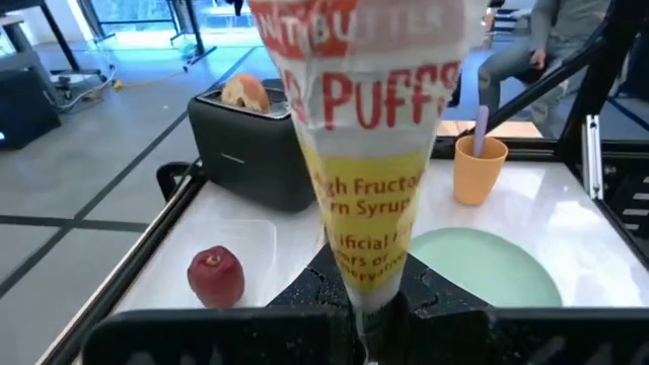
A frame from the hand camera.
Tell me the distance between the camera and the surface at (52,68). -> 3.74 m
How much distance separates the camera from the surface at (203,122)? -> 0.55 m
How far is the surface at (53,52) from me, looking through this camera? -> 3.85 m
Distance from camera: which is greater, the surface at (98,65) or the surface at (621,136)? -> the surface at (98,65)
